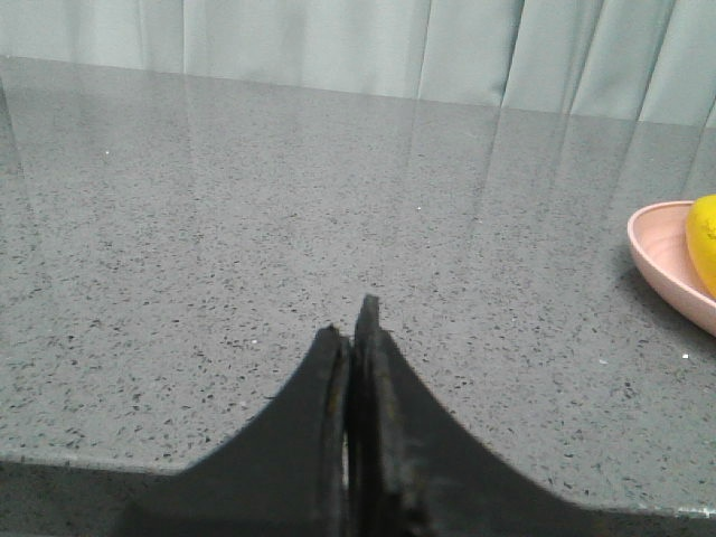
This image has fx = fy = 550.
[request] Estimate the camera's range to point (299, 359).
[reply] 234mm
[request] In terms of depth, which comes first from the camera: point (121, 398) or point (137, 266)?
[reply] point (121, 398)
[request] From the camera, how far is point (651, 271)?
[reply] 290mm
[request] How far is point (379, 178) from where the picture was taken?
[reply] 452mm
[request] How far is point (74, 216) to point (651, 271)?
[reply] 332mm
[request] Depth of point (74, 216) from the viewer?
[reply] 338mm
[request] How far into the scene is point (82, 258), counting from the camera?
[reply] 294mm
